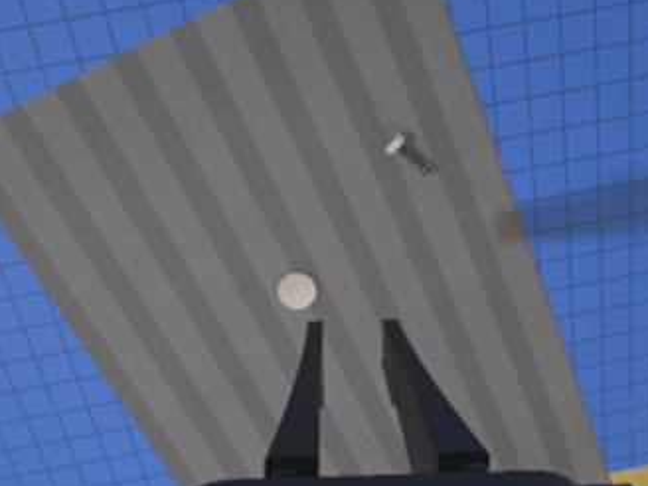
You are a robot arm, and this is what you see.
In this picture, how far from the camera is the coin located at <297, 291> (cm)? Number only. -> 29.1
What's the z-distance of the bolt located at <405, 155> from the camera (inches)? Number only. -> 10.6
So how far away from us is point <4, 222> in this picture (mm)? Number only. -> 279
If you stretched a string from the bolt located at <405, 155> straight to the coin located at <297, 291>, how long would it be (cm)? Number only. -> 9.7
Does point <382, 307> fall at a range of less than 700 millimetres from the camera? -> yes
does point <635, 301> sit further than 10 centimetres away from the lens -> yes
